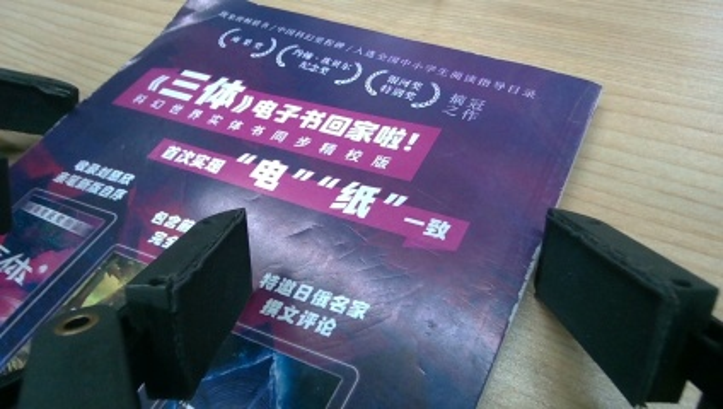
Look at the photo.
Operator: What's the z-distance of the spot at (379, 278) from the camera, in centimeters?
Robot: 9.8 centimeters.
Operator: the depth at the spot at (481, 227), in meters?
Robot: 0.101 meters.
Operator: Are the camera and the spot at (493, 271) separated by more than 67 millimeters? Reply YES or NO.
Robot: YES.
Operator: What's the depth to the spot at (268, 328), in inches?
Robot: 3.4 inches.
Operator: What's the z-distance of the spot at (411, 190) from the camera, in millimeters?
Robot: 111 millimeters.
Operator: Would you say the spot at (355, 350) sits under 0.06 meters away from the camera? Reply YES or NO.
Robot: NO.
